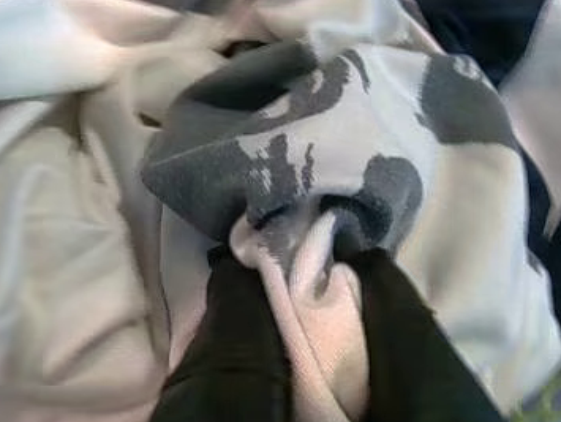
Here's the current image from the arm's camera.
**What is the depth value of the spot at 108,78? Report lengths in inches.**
~5.7 inches.

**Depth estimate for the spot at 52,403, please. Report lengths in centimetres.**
~10.9 centimetres.

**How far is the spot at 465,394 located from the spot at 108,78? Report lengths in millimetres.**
~109 millimetres.

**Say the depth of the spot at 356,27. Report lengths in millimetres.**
~139 millimetres.

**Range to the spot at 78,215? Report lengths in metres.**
~0.124 metres.

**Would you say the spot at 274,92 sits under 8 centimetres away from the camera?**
Nope.

